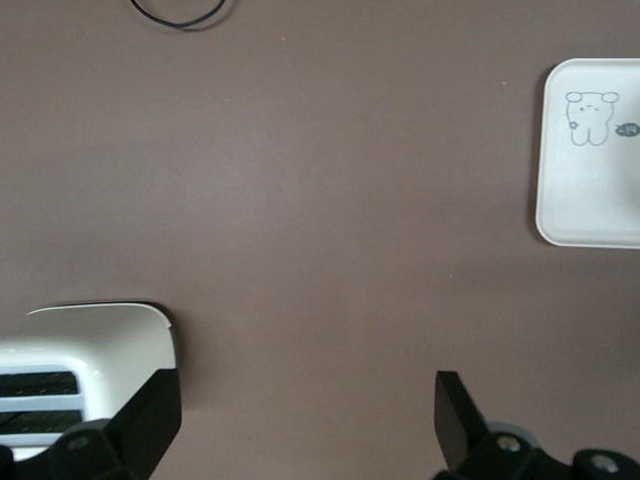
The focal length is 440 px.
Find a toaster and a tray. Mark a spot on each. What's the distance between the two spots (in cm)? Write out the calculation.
Toaster: at (74, 351), depth ≈ 43.3 cm
Tray: at (611, 184), depth ≈ 51.9 cm
Difference in the image plane ≈ 62.2 cm
Depth difference = 51.9 - 43.3 = 8.6 cm
Total distance = √(difference in the image plane² + depth difference²) = √(62.2² + 8.6²) = 62.8 cm
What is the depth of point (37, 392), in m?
0.460
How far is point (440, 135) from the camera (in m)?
0.534
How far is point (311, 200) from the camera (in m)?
0.555
